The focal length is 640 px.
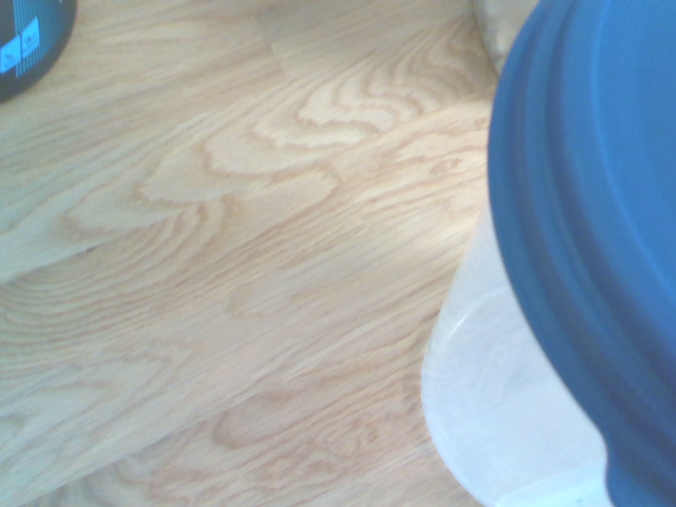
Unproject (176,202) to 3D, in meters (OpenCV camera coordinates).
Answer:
(-0.081, -0.023, 0.320)

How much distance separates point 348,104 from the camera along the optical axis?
34.2 cm

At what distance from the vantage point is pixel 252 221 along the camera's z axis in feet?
1.036

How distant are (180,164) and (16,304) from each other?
0.102 meters

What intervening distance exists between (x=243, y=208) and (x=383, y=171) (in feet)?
0.241

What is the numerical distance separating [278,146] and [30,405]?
0.167 meters

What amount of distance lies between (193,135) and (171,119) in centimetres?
1.6

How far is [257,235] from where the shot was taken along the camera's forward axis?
31.3 centimetres

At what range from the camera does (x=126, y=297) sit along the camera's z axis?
302 mm

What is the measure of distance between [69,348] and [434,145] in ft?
0.663

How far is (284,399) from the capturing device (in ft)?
0.929

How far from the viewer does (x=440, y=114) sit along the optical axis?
34.0 cm

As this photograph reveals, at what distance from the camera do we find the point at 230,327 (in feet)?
0.970

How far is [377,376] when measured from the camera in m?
0.287

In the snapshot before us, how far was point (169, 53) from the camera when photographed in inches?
14.03

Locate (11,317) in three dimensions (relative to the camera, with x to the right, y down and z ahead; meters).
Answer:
(-0.152, 0.032, 0.300)

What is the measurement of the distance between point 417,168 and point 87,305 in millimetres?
173

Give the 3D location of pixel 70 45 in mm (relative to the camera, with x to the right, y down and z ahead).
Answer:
(-149, -112, 358)
